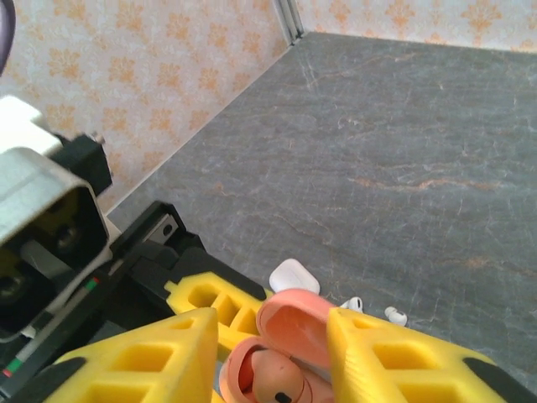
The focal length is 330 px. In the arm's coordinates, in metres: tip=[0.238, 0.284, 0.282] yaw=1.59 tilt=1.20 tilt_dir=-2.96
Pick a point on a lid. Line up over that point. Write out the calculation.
Lid: pixel (298, 323)
Spot straight below the gripper: (288, 336)
Gap right in the picture ≈ 0.003 m
Gap up in the picture ≈ 0.004 m
Picture right, in the arm's axes = (cos(yaw), sin(yaw)) = (cos(1.59), sin(1.59)) = (-0.019, 1.000)
Picture up, in the arm's axes = (-sin(yaw), cos(yaw)) = (-1.000, -0.019)
Move = gap right × picture right + gap up × picture up = 0.003 × (-0.019, 1.000) + 0.004 × (-1.000, -0.019) = (-0.004, 0.003) m
Target = tip + move = (0.238, 0.284) + (-0.004, 0.003) = (0.234, 0.287) m
Distance to move = √((-0.004)² + 0.003²) = 0.005 m
Lined up before the move (within 0.02 m)? 0.005 < 0.02, so yes
